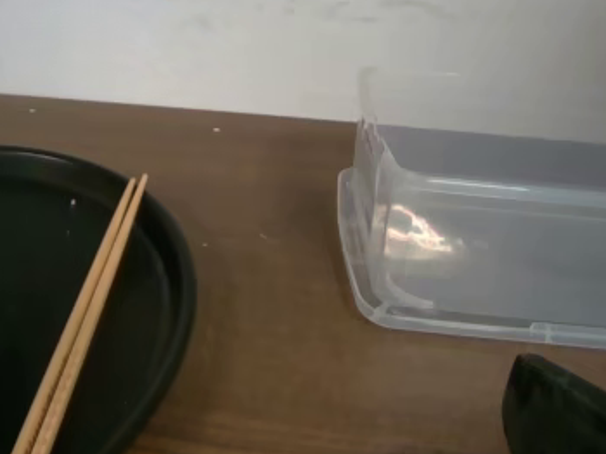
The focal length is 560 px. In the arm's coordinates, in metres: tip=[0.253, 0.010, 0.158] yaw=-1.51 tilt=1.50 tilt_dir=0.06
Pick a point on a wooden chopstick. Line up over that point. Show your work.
Wooden chopstick: at (109, 238)
Going straight down, the gripper lands: below the picture
Offset right in the picture ≈ -0.078 m
Offset up in the picture ≈ 0.241 m
Picture right, in the arm's axes = (cos(yaw), sin(yaw)) = (cos(-1.51), sin(-1.51)) = (0.061, -0.998)
Picture up, in the arm's axes = (-sin(yaw), cos(yaw)) = (0.998, 0.061)
Move = offset right × picture right + offset up × picture up = -0.078 × (0.061, -0.998) + 0.241 × (0.998, 0.061) = (0.236, 0.093) m
Target = tip + move = (0.253, 0.010) + (0.236, 0.093) = (0.489, 0.103) m
Length of the move = √(0.236² + 0.093²) = 0.254 m
Lined up before the move (within 0.02 m)? 0.254 ≥ 0.02, so no
